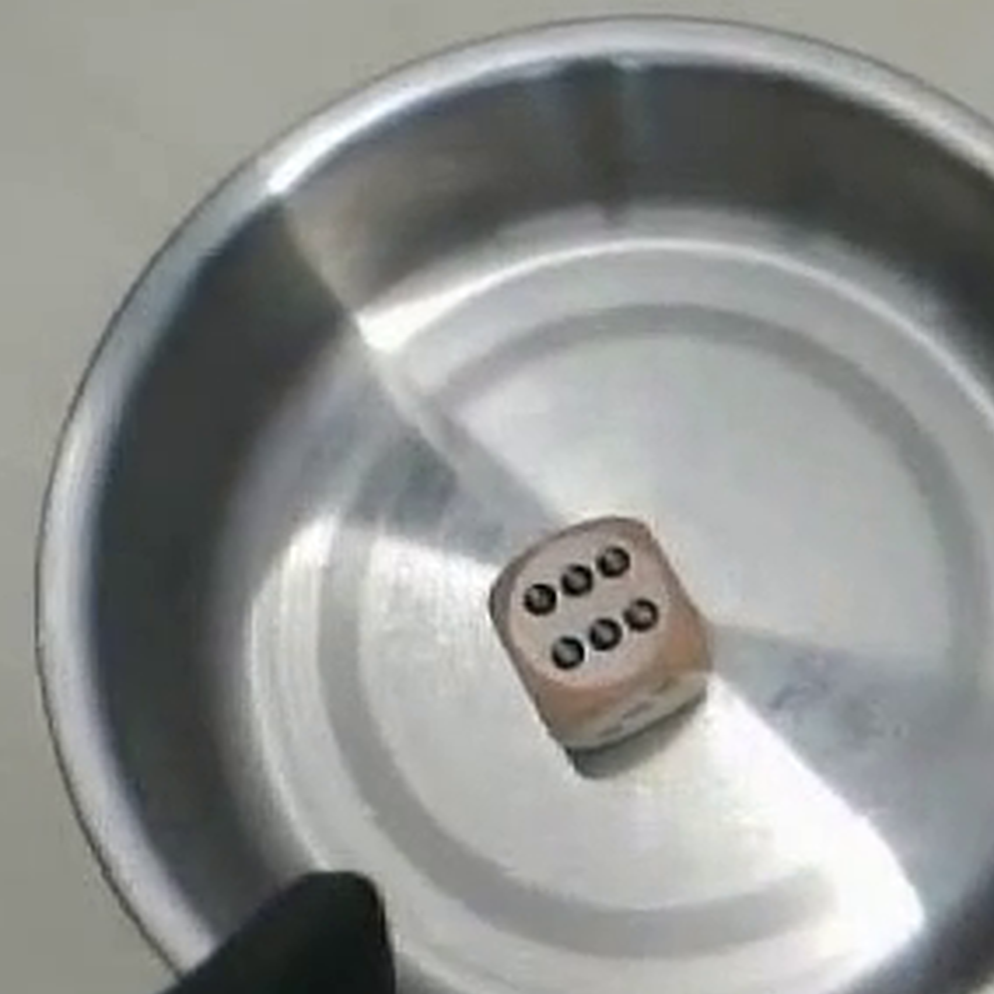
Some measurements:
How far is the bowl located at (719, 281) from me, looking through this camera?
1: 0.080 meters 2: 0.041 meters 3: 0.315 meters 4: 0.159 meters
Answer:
3
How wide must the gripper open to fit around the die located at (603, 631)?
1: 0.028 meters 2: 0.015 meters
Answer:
1
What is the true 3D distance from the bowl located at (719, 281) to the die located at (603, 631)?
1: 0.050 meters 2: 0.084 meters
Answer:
2
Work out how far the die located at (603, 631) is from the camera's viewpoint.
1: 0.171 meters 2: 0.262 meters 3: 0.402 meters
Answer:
2
